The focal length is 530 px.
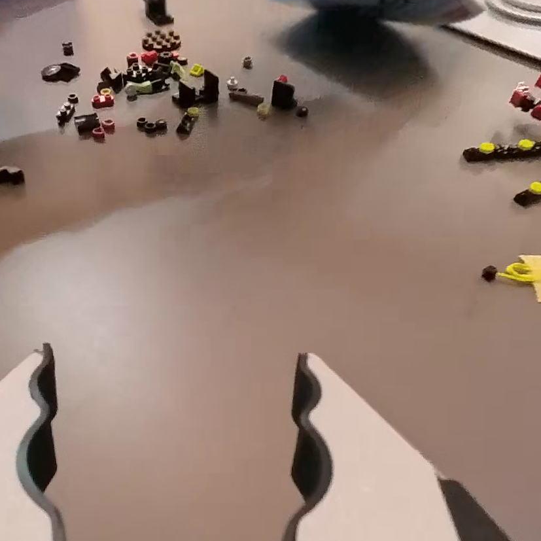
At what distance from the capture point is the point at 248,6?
538mm

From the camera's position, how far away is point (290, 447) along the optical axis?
0.216m

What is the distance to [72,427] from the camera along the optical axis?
20.9 cm

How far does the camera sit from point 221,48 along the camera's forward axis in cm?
47.9
